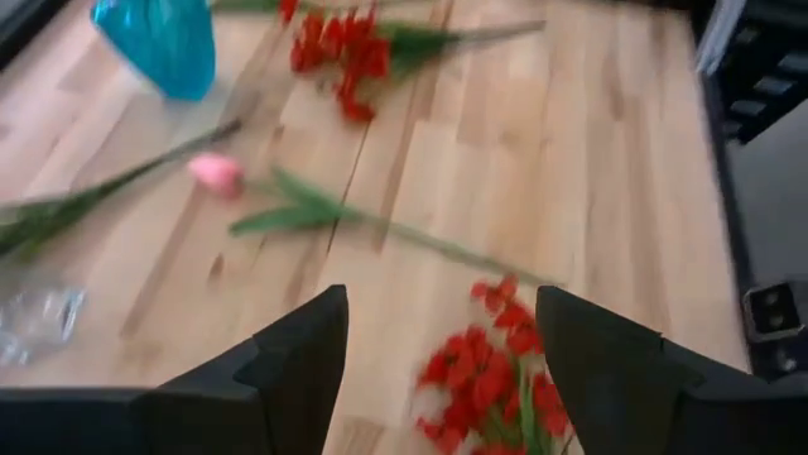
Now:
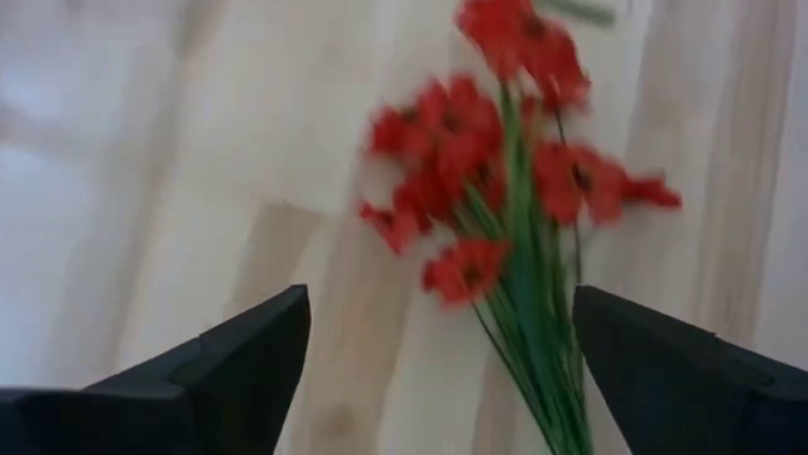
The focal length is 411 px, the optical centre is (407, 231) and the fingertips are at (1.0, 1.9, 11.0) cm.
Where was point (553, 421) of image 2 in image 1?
out of view
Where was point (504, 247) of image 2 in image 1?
[520, 450]
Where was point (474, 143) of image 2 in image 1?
[495, 382]
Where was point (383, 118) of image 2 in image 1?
[431, 360]
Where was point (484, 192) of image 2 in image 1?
[503, 413]
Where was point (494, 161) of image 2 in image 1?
[507, 392]
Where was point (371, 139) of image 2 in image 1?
[423, 374]
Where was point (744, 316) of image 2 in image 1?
out of view
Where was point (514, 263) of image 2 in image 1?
out of view
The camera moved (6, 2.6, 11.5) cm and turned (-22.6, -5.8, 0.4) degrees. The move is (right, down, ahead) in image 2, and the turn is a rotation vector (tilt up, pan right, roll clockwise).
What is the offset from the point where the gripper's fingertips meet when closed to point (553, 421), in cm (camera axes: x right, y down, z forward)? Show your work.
In image 1: out of view, so can't triangulate
Estimated depth ≈ 19.3 cm
Right of the camera = (x − centre x) × depth ÷ focal length = (553 − 407) × 19.3 ÷ 411 = 6.9 cm
Down from the camera = (y − centre y) × depth ÷ focal length = (421 − 231) × 19.3 ÷ 411 = 8.9 cm
From the fingertips = (right, down, depth) − fingertips = (6.9, 8.9, 19.3) − (1.0, 1.9, 11.0) = (5.9, 7.0, 8.3) cm
If I closed now, would that point be between the fingertips? no
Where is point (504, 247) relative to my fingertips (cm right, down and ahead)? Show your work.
In image 1: (520, 450)
Lens distortion: small
With the camera's turn undone = (520, 450) rotated by (22.6, 5.8, -0.4) degrees = (551, 273)
Disparity in x = 551 − 504 = 47 px
Pixels from centre = 551 − 407 = 144 px
Depth = (focal length × move right − pixels from centre × move ahead) ÷ disparity = (411 × 6 − 144 × 11.5) ÷ 47 = (2466 − 1656) ÷ 47 = 810 ÷ 47 = 17.2 cm
Right of the camera = (x − centre x) × depth ÷ focal length = (504 − 407) × 17.2 ÷ 411 = 4.1 cm
Down from the camera = (y − centre y) × depth ÷ focal length = (247 − 231) × 17.2 ÷ 411 = 0.7 cm
From the fingertips = (right, down, depth) − fingertips = (4.1, 0.7, 17.2) − (1.0, 1.9, 11.0) = (3.1, -1.2, 6.2) cm
If I closed now, would that point be between the fingertips? no
